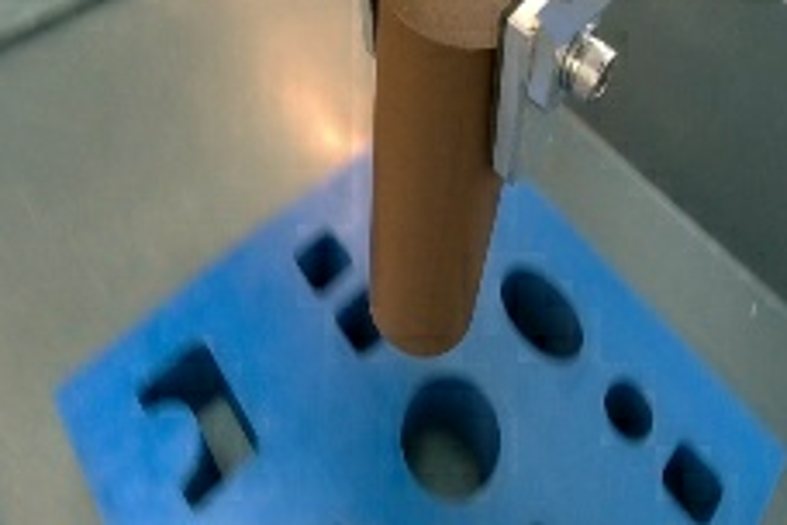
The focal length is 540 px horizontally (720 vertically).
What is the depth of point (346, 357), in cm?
24.7
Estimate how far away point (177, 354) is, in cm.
24.1
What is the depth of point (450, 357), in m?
0.251
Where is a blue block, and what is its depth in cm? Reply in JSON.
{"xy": [605, 464], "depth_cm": 23.3}
